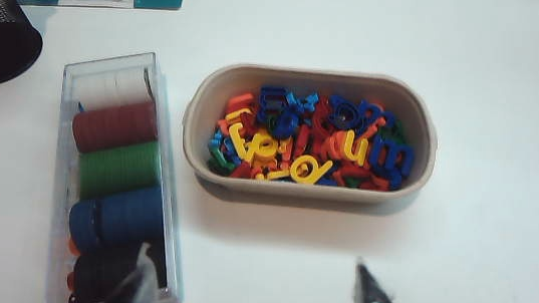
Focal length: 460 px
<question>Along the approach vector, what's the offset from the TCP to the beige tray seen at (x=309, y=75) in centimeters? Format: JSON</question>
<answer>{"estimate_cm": 27.3}</answer>
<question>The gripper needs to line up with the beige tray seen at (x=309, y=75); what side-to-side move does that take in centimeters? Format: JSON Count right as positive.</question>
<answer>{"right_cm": 1.6}</answer>
